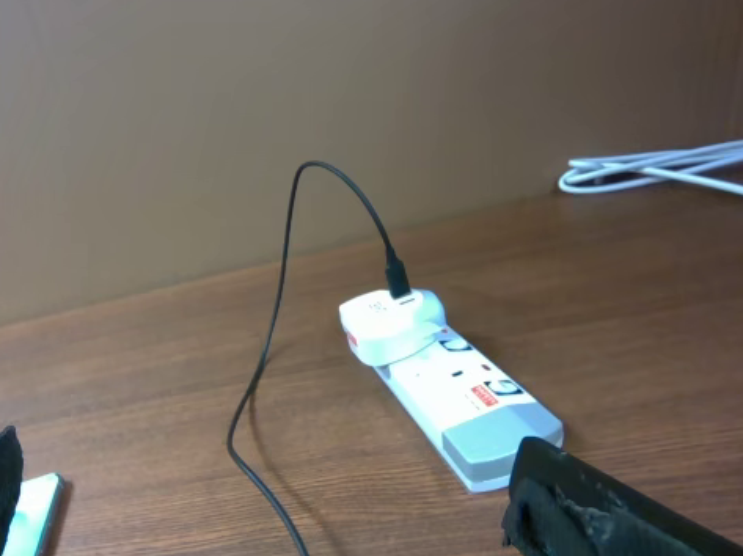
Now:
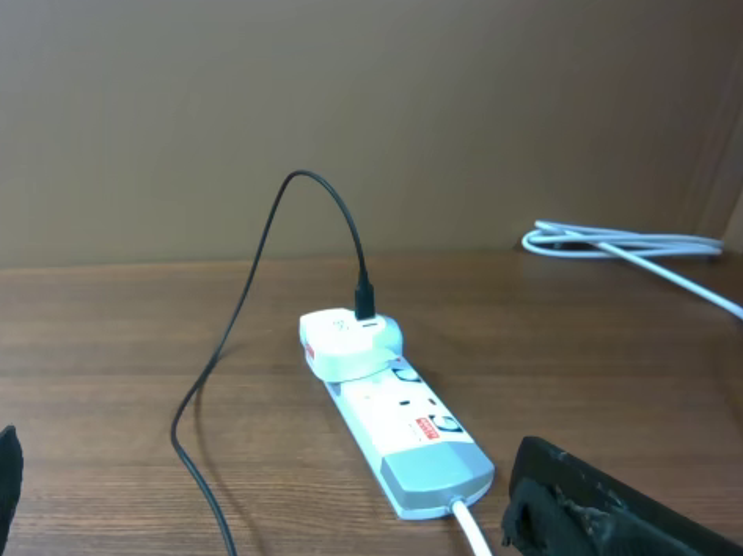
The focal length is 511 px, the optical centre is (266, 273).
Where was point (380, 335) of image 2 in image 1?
[420, 309]
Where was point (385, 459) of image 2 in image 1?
[445, 434]
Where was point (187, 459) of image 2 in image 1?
[246, 467]
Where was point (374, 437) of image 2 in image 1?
[430, 414]
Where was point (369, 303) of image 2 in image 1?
[402, 280]
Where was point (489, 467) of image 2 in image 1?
[556, 424]
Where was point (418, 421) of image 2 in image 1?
[474, 390]
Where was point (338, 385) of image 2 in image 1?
[386, 368]
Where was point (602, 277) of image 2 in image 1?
[653, 203]
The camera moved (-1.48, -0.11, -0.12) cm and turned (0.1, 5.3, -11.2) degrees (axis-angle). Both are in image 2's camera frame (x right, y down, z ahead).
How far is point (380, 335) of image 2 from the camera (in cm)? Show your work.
Match in image 1: (420, 309)
Lens distortion: small
Corrected for the turn = (420, 309) rotated by (-0.1, -5.3, 11.2) degrees = (360, 333)
Shift in x = 360 - 380 = -20 px
Pixels from centre = 360 - 266 = 94 px
Depth = (focal length × move right - pixels from centre × move ahead) / shift = (511 × (-1.48) - 94 × (-0.12)) / (-20) = (-756.28 - (-11.28)) / (-20) = -745 / (-20) = 37.2 cm
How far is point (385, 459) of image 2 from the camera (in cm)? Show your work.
Match in image 1: (445, 434)
Lens distortion: small
Corrected for the turn = (445, 434) rotated by (-0.1, -5.3, 11.2) degrees = (360, 457)
Shift in x = 360 - 385 = -25 px
Pixels from centre = 360 - 266 = 94 px
Depth = (focal length × move right - pixels from centre × move ahead) / shift = (511 × (-1.48) - 94 × (-0.12)) / (-25) = (-756.28 - (-11.28)) / (-25) = -745 / (-25) = 29.8 cm
